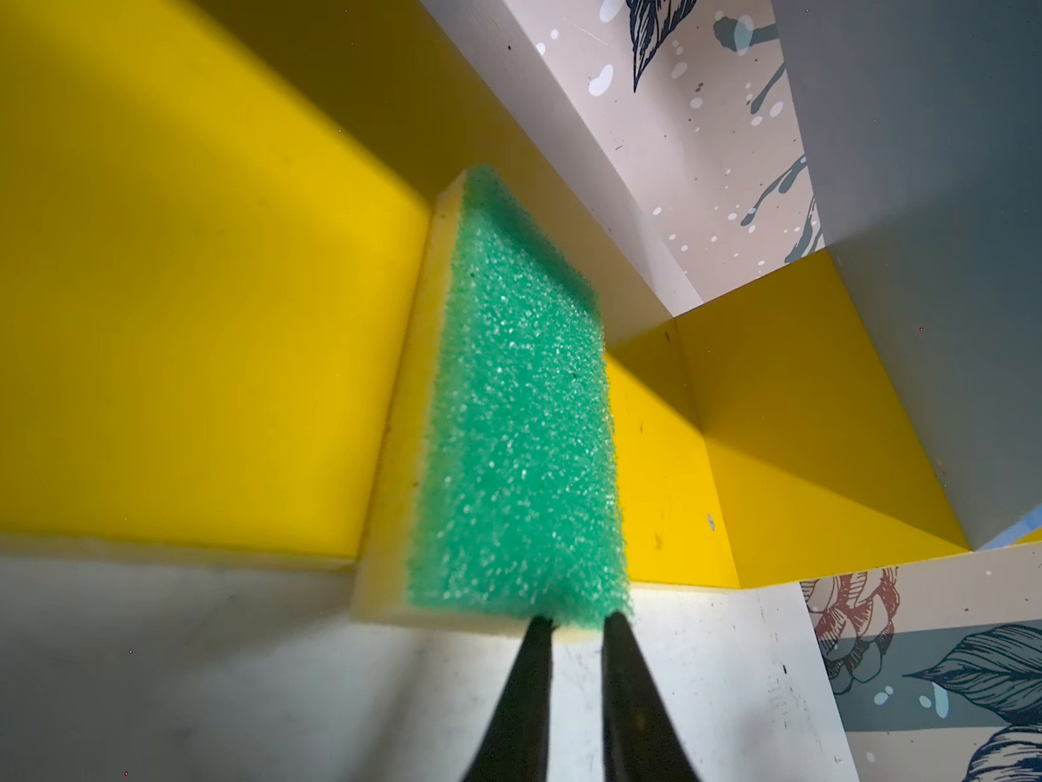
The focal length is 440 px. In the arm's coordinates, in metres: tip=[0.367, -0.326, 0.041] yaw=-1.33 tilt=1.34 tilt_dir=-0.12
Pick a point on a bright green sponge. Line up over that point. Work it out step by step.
Bright green sponge: at (522, 419)
Where the gripper would land: (462, 653)
Gap right in the picture ≈ -0.020 m, after correcting for the viewing angle (in raw pixels, the point is right of the landing spot)
Gap up in the picture ≈ 0.042 m
Picture right, in the arm's axes = (cos(yaw), sin(yaw)) = (cos(-1.33), sin(-1.33)) = (0.238, -0.971)
Picture up, in the arm's axes = (-sin(yaw), cos(yaw)) = (0.971, 0.238)
Move = gap right × picture right + gap up × picture up = -0.020 × (0.238, -0.971) + 0.042 × (0.971, 0.238) = (0.036, 0.029) m
New position = tip + move = (0.367, -0.326) + (0.036, 0.029) = (0.403, -0.297) m
Distance to move = √(0.036² + 0.029²) = 0.046 m
Lined up before moving (within 0.02 m)? 0.046 ≥ 0.02, so no
